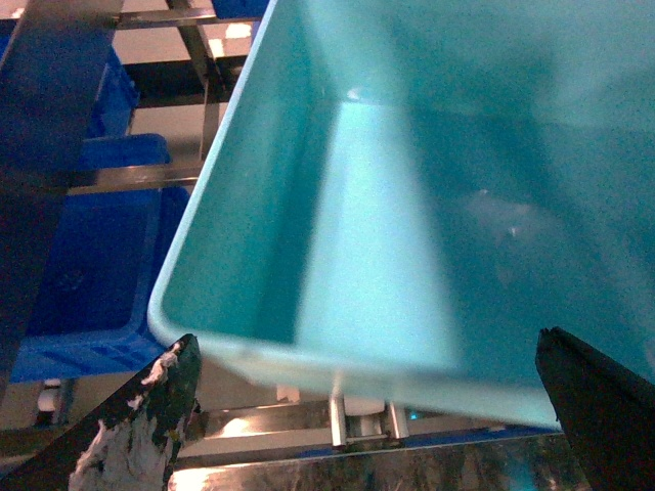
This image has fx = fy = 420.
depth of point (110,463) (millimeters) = 67
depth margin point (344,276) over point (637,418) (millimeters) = 191
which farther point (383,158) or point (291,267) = point (383,158)
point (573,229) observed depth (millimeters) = 288
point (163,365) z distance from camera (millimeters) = 84
